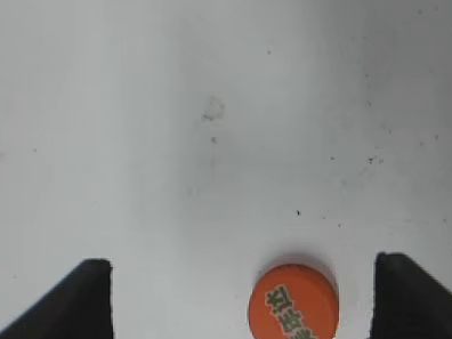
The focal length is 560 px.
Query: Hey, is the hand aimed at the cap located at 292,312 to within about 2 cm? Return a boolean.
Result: false
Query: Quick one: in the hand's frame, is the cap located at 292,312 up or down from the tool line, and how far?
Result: down 4.5 cm
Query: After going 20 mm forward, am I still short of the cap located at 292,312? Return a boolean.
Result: true
